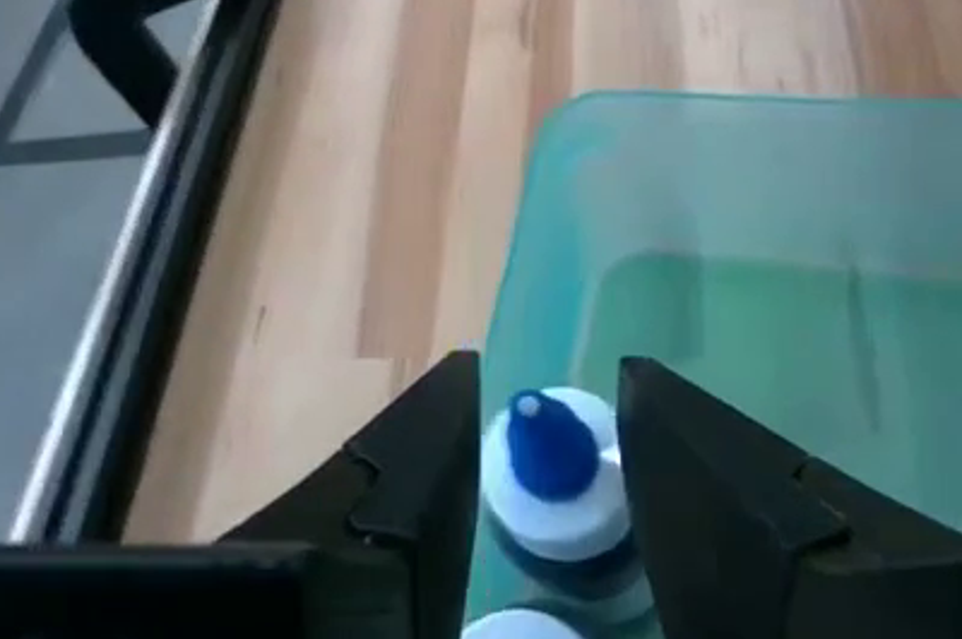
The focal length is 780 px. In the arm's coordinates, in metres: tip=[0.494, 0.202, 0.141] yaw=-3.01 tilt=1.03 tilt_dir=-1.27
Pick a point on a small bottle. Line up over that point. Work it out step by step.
Small bottle: pixel (551, 479)
Spot straight below the gripper: (590, 453)
Offset right in the picture ≈ -0.006 m
Offset up in the picture ≈ -0.003 m
Picture right, in the arm's axes = (cos(yaw), sin(yaw)) = (cos(-3.01), sin(-3.01)) = (-0.991, -0.131)
Picture up, in the arm's axes = (-sin(yaw), cos(yaw)) = (0.131, -0.991)
Move = offset right × picture right + offset up × picture up = -0.006 × (-0.991, -0.131) + (-0.003) × (0.131, -0.991) = (0.006, 0.004) m
Goal = tip + move = (0.494, 0.202) + (0.006, 0.004) = (0.500, 0.206) m
Distance to move = √(0.006² + 0.004²) = 0.007 m
Lined up before moving (within 0.02 m)? 0.007 < 0.02, so yes
